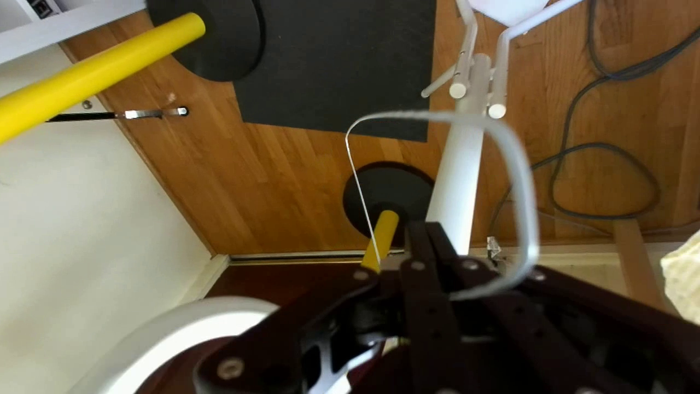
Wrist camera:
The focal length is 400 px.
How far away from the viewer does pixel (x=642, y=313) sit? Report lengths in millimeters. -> 102 millimeters
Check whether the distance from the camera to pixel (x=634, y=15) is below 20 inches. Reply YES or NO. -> NO
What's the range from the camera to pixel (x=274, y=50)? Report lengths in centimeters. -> 114.8 centimeters
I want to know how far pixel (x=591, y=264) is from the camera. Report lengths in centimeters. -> 113.8 centimeters
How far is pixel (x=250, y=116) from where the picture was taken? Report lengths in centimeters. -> 133.3 centimeters
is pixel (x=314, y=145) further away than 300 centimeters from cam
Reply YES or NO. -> NO
